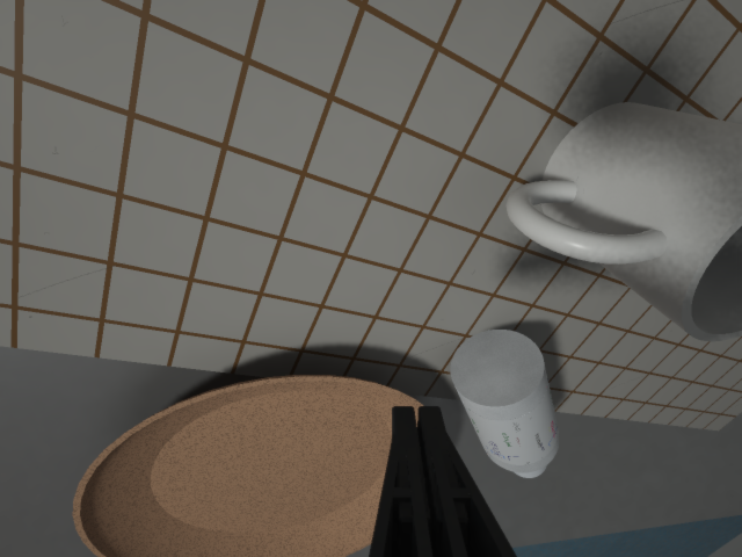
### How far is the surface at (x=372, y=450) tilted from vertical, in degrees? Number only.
90

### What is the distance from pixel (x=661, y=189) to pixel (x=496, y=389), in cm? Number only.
12.6

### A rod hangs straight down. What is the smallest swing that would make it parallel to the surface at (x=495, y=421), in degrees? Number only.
55

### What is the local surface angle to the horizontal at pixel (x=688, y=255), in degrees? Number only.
89

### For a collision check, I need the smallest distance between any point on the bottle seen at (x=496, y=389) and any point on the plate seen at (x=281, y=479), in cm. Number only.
1.8

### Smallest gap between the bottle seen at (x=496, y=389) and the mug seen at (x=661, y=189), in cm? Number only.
6.0

